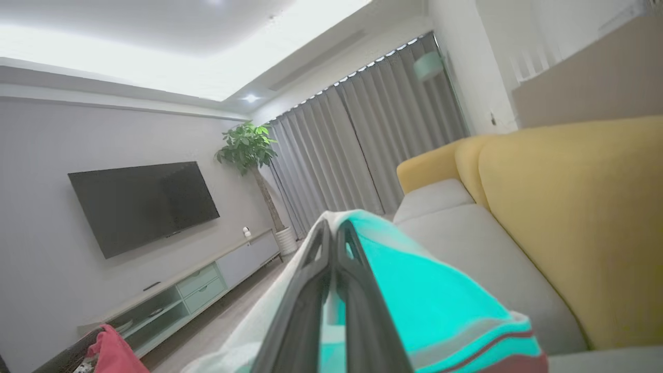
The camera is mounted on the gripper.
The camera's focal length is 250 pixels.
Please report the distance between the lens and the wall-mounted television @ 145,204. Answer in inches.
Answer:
The distance from the camera to the wall-mounted television @ 145,204 is 90.2 in.
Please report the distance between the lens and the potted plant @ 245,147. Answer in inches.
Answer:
The distance from the camera to the potted plant @ 245,147 is 137.0 in.
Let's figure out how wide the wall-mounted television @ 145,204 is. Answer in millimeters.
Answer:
The real-world width of the wall-mounted television @ 145,204 is close to 719 mm.
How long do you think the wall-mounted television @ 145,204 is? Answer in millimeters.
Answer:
The length of the wall-mounted television @ 145,204 is about 1176 mm.
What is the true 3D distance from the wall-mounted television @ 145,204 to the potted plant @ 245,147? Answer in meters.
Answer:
The wall-mounted television @ 145,204 and the potted plant @ 245,147 sit about 1.521 m from each other.
